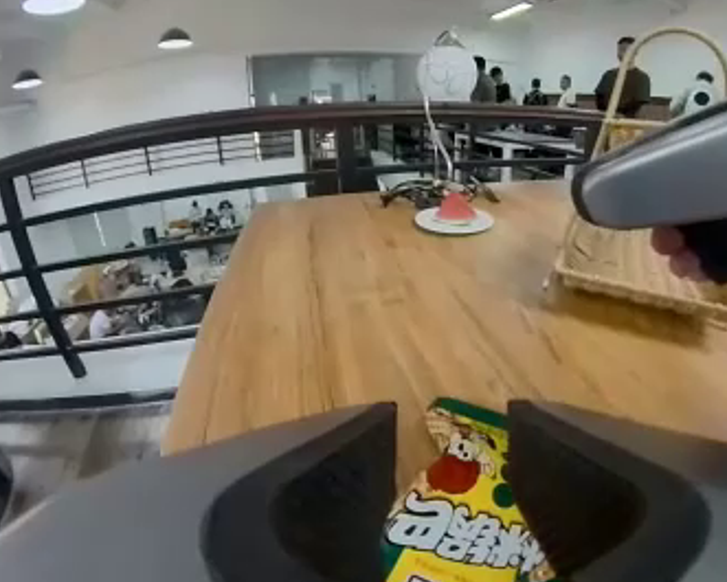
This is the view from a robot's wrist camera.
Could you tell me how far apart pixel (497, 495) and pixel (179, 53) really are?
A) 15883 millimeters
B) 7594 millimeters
B
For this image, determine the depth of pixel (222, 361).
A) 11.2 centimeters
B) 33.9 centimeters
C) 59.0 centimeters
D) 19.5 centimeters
B
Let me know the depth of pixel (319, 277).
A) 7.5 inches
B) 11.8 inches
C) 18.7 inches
C
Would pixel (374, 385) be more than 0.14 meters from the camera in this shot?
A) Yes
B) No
A
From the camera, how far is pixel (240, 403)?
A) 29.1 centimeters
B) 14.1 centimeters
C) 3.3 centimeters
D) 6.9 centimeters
A
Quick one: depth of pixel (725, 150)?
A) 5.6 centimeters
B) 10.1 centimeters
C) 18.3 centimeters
A
